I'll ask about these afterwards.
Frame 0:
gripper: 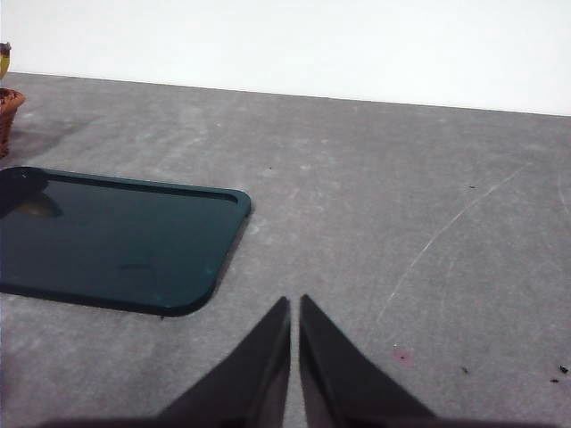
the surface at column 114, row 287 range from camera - 28.7 cm
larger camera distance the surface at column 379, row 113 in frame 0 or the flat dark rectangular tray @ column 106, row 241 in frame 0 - The surface at column 379, row 113 in frame 0
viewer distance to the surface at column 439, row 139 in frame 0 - 55.2 cm
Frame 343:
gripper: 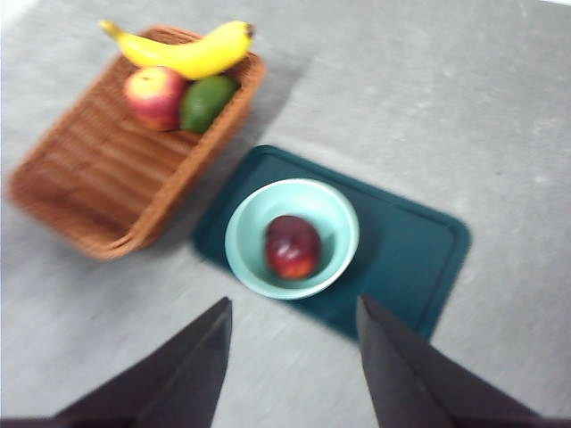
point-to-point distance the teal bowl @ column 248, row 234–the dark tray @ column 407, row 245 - 16.2 cm
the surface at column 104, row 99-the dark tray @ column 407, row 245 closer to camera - The dark tray @ column 407, row 245
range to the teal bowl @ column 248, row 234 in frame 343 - 40.6 cm
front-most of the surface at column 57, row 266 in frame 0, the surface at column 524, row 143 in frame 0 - The surface at column 57, row 266 in frame 0
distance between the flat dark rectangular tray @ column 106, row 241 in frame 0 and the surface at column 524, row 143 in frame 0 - 52.8 cm
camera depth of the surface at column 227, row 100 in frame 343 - 47.2 cm
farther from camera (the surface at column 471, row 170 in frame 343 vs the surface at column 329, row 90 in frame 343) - The surface at column 329, row 90 in frame 343
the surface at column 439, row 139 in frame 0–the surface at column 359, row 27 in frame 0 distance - 22.1 cm
